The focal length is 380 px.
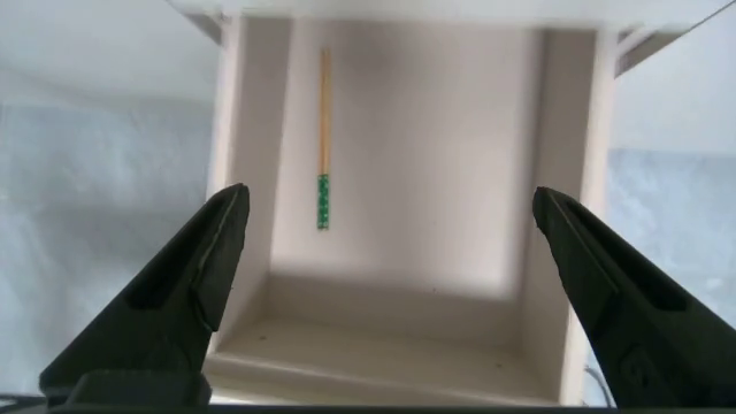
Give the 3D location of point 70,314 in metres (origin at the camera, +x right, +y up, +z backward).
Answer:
(-0.793, -0.291, -1.001)

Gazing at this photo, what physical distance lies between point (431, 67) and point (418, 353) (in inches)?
13.57

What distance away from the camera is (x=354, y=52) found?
1.582 feet

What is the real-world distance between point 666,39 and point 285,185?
405mm

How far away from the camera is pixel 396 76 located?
0.478 meters

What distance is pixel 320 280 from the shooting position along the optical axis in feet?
1.635

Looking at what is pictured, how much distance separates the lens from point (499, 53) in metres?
0.457

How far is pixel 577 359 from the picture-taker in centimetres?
32.2

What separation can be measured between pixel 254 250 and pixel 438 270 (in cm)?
22.9

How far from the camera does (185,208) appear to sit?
918 millimetres

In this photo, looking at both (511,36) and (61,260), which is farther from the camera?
(61,260)

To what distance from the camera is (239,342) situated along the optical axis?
40.4 centimetres

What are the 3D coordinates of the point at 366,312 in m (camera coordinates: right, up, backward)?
(0.000, -0.139, -0.492)

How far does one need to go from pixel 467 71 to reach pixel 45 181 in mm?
1081

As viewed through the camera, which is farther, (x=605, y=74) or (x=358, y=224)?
(x=358, y=224)

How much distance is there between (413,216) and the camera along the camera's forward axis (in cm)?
48.2

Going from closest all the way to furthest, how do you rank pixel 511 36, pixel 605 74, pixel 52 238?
pixel 605 74 → pixel 511 36 → pixel 52 238

